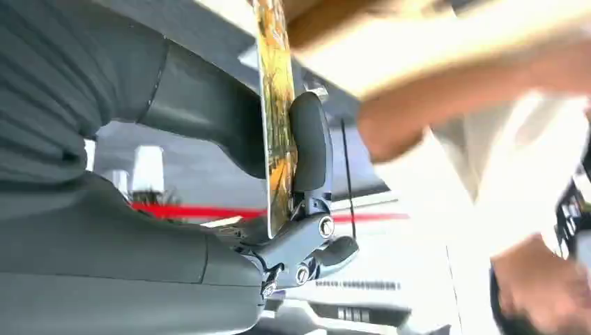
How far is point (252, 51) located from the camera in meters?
1.490

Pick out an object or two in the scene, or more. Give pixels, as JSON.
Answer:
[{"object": "card", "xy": [278, 118]}]
